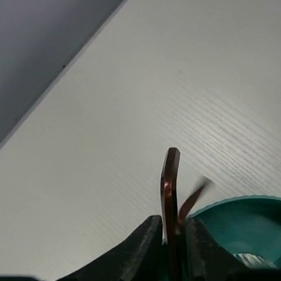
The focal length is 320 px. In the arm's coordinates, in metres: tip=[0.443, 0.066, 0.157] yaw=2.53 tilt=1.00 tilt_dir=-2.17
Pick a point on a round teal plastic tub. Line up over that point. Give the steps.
Round teal plastic tub: pixel (278, 211)
Spot straight below the gripper: (182, 224)
Offset right in the picture ≈ 0.067 m
Offset up in the picture ≈ 0.008 m
Picture right, in the arm's axes = (cos(yaw), sin(yaw)) = (cos(2.53), sin(2.53)) = (-0.819, 0.574)
Picture up, in the arm's axes = (-sin(yaw), cos(yaw)) = (-0.574, -0.819)
Move = offset right * picture right + offset up * picture up = 0.067 * (-0.819, 0.574) + 0.008 * (-0.574, -0.819) = (-0.059, 0.032) m
Goal = tip + move = (0.443, 0.066) + (-0.059, 0.032) = (0.384, 0.098) m
Length of the move = sqrt((-0.059)^2 + 0.032^2) = 0.067 m
Lined up already (within 0.02 m)? 0.067 >= 0.02, so no
